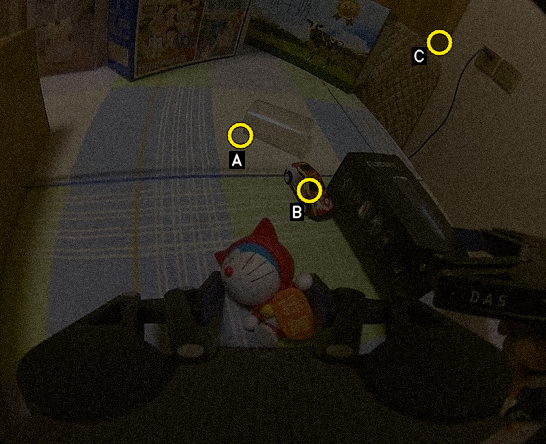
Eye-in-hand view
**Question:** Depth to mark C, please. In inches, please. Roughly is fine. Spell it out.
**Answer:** Twenty-two inches

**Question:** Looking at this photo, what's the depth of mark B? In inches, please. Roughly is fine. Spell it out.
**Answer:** Nine inches

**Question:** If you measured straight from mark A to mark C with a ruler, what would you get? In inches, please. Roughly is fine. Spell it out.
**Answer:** Thirty-three inches

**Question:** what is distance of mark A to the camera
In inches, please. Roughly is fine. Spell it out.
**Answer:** Eleven inches

